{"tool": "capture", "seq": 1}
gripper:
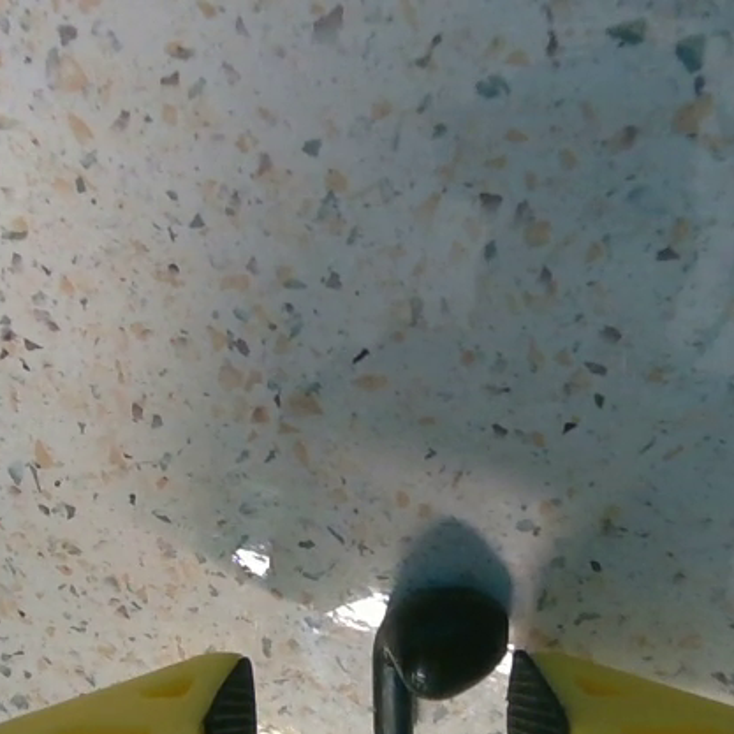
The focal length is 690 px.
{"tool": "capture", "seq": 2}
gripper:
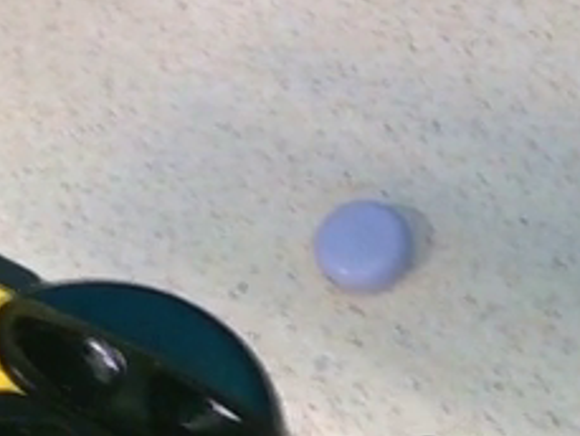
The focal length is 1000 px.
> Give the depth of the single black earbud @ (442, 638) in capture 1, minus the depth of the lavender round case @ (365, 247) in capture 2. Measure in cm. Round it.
-41 centimeters
